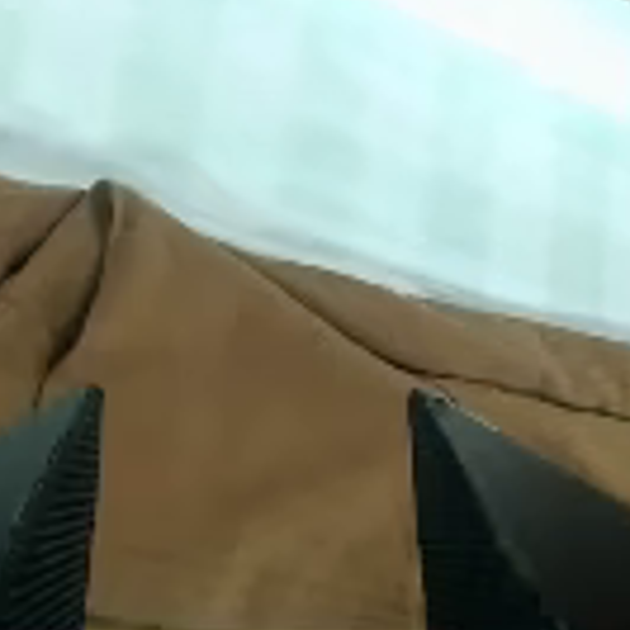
Prompt: For this image, is pixel (272,30) less than 30 centimetres away from the camera? Yes or no?
Response: No

Prompt: Need to know if pixel (476,272) is further from the camera than pixel (310,513). Yes or no?
Response: Yes

Prompt: Give the depth of pixel (7,400) relative to the camera.
Response: Approximately 38.4 centimetres

Prompt: How much distance separates the camera from pixel (281,386)?
Response: Approximately 44.4 centimetres

Prompt: How far does the camera sit from pixel (547,101)?
Response: Approximately 56.6 centimetres

Prompt: how far away is pixel (220,40) from the camera in this shot
Response: Approximately 46.6 centimetres

